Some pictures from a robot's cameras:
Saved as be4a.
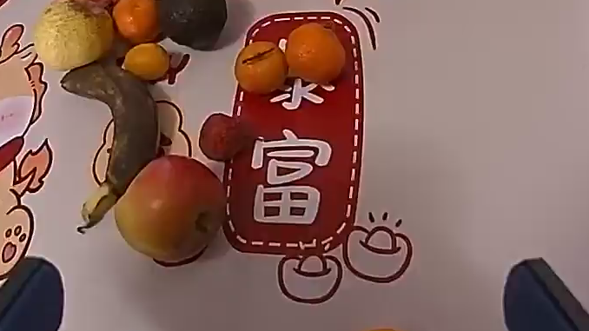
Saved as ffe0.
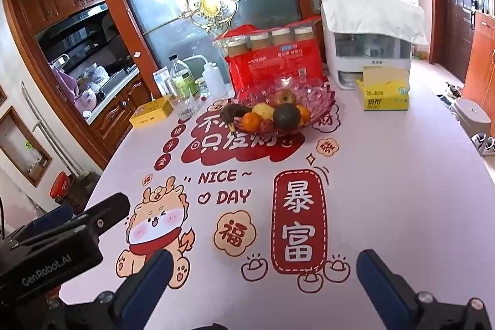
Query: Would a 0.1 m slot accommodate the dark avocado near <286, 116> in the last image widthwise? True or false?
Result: true
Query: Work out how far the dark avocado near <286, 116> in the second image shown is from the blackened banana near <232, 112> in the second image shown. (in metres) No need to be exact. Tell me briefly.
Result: Somewhere around 0.14 m.
